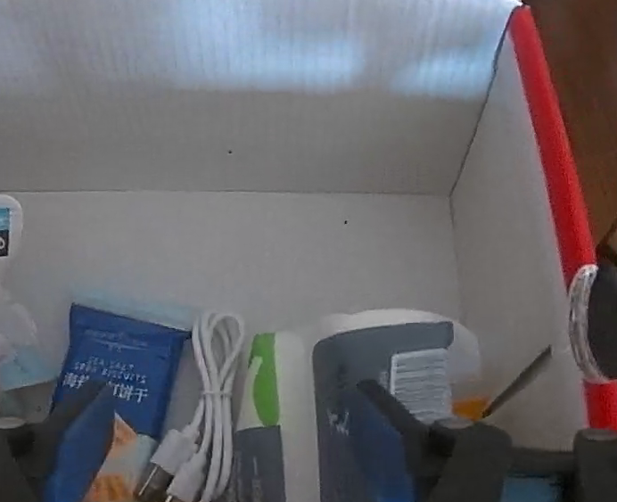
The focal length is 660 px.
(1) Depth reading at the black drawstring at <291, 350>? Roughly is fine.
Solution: not visible
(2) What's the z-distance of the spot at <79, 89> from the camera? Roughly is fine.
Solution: 21 cm
